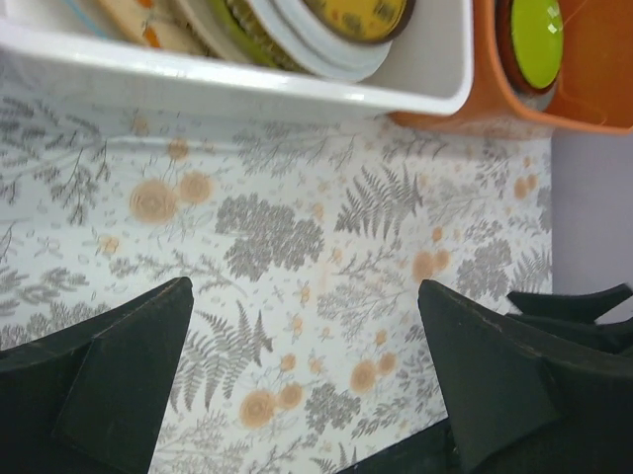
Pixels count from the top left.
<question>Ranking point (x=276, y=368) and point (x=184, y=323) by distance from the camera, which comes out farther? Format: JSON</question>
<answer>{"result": "point (x=276, y=368)"}</answer>
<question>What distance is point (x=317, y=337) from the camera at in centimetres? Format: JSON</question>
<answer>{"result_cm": 45.0}</answer>
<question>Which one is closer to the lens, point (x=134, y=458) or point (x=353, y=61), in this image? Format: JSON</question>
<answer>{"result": "point (x=134, y=458)"}</answer>
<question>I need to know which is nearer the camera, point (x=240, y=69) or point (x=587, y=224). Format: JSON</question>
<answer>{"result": "point (x=240, y=69)"}</answer>
